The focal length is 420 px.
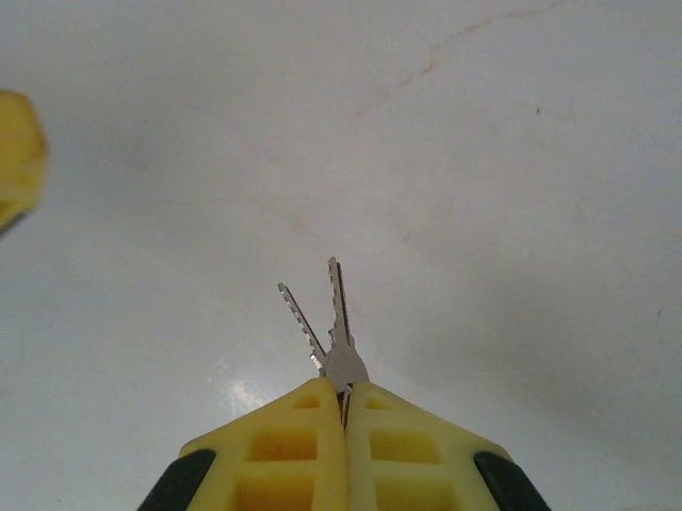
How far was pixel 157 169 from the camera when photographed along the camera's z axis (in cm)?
20.6

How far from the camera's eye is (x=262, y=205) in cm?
18.0

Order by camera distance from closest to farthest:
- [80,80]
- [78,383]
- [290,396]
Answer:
[290,396]
[78,383]
[80,80]

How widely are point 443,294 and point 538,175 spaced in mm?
52

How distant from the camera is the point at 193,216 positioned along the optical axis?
194mm

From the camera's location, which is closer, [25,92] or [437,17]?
[437,17]

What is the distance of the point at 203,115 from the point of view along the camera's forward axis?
19.9 centimetres

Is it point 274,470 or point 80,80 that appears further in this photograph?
point 80,80

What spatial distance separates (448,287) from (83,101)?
22.5 centimetres

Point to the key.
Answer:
(339, 317)

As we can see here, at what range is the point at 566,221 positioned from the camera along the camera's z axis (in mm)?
135

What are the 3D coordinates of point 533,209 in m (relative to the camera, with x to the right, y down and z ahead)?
(0.066, -0.015, 0.140)

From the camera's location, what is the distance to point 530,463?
13.1cm

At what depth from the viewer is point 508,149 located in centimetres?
14.5

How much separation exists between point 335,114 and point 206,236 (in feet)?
0.259

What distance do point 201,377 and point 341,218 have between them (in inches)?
3.65

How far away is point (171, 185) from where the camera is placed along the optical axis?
20.2 centimetres

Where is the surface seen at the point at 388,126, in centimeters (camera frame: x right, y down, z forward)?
(2.0, -5.0, 16.3)
